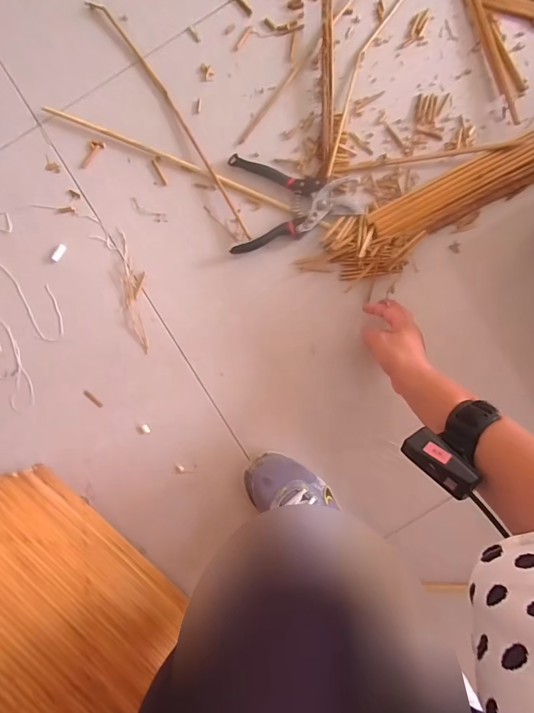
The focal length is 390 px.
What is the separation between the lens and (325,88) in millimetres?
561

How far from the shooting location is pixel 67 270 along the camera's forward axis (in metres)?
0.576

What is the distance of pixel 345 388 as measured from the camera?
583 millimetres

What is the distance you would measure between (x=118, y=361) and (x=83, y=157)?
30.8 centimetres

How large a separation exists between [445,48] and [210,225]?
0.428m

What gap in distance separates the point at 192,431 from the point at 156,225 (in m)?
0.314

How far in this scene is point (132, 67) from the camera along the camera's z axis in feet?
1.914

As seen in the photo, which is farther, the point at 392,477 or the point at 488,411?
the point at 392,477

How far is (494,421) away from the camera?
37.5 centimetres

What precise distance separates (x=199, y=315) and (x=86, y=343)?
17.7 cm

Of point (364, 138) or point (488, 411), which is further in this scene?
point (364, 138)

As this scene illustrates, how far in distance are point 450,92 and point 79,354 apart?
67.1 centimetres

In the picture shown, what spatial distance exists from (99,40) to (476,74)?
1.825ft

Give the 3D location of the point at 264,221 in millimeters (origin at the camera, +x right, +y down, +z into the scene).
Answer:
(-5, -197, 576)

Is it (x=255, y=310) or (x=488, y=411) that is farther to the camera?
(x=255, y=310)

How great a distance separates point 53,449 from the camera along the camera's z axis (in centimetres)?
57.2

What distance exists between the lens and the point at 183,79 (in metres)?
0.582

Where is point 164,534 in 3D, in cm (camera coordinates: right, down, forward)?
(-15.3, 26.7, 56.9)

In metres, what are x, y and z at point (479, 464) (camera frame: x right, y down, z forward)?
(0.201, 0.103, 0.371)

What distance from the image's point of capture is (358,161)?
0.580 metres

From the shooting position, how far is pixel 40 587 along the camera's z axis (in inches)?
15.90
